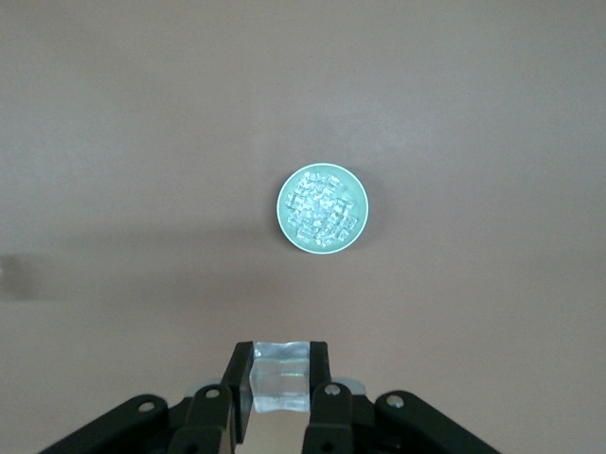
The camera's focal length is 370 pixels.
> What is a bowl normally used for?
Holding food or small items
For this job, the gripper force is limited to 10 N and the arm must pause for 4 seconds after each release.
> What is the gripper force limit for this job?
The gripper force limit is 10 N.
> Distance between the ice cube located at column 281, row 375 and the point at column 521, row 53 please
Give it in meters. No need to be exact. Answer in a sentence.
Measured point to point, the ice cube located at column 281, row 375 and the point at column 521, row 53 are 0.63 m apart.
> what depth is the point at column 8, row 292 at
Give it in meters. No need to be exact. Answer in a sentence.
Relative to the camera, the point at column 8, row 292 sits at a depth of 0.62 m.
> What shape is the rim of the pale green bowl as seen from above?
Round, like a circle
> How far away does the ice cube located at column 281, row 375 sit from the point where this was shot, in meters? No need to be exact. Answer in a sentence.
The estimated depth of the ice cube located at column 281, row 375 from the camera is 0.14 m.
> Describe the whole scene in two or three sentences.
A black gripper at the bottom of the view holds a clear, ice-like block between its fingers. Beyond it, a pale green bowl full of small clear pieces sits on a plain greyish-beige surface.
